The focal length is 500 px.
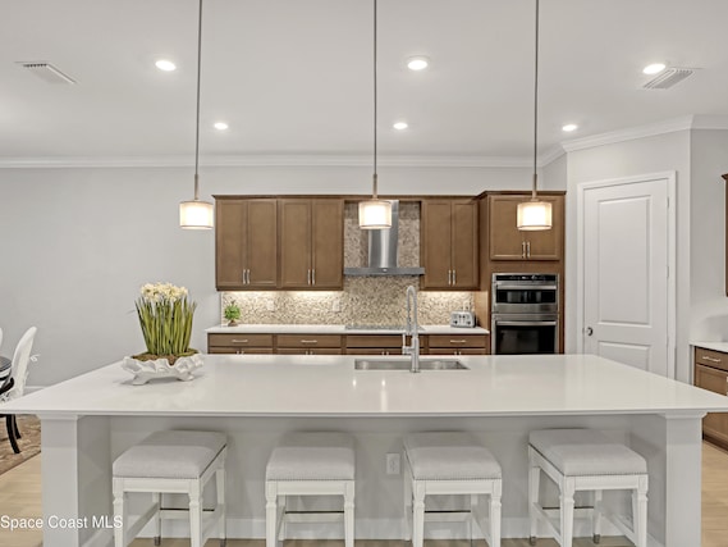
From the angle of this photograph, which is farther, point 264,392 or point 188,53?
point 188,53

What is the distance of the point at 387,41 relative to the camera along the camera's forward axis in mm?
2961

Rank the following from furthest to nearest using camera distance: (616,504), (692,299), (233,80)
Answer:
(692,299) > (233,80) > (616,504)

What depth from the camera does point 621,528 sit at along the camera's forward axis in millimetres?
2423

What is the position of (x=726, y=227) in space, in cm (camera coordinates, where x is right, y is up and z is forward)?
(314, 40, 438)

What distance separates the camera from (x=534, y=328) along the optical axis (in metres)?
5.02

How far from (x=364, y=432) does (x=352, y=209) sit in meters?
3.40

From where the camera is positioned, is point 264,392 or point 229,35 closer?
point 264,392

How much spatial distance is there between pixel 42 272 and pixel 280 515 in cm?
496

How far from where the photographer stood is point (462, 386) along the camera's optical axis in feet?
8.08

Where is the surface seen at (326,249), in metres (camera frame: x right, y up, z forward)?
(-0.40, 0.26, 5.38)

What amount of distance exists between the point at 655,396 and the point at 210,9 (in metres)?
2.89

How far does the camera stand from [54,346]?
19.1 ft

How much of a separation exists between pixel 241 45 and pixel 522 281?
3398 millimetres

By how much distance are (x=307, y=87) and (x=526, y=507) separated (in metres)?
3.07

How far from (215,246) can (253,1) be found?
332 cm

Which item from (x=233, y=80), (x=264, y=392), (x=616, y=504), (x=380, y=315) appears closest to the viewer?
(x=264, y=392)

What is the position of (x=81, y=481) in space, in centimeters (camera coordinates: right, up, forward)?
(-127, -93, 223)

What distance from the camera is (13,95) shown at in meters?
3.80

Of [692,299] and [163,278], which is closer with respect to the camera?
[692,299]

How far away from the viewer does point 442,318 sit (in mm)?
5741

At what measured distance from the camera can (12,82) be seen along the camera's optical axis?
11.7 feet

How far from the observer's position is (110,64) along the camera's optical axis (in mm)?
3280
